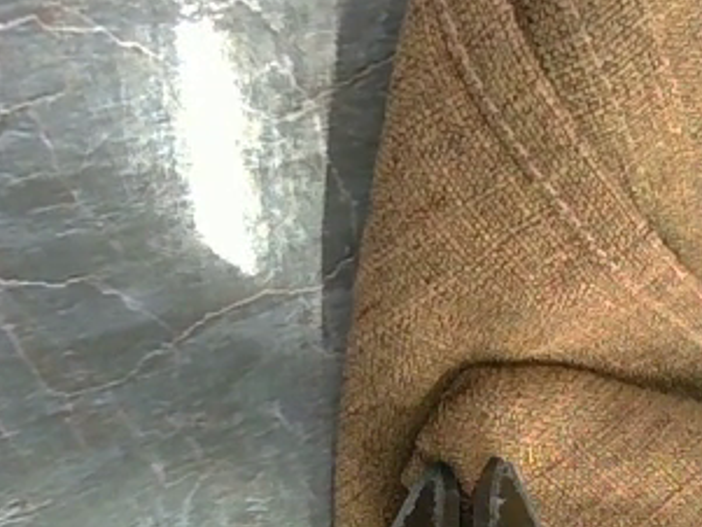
depth of point 588,178
a) 19.3 cm
b) 9.7 cm
c) 27.2 cm
d) 13.7 cm
d)
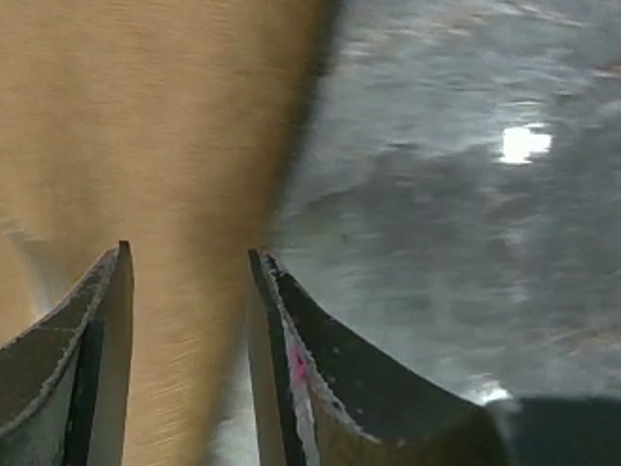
depth of point 195,186
a) 11.3 cm
b) 7.3 cm
c) 4.8 cm
d) 17.4 cm
d)
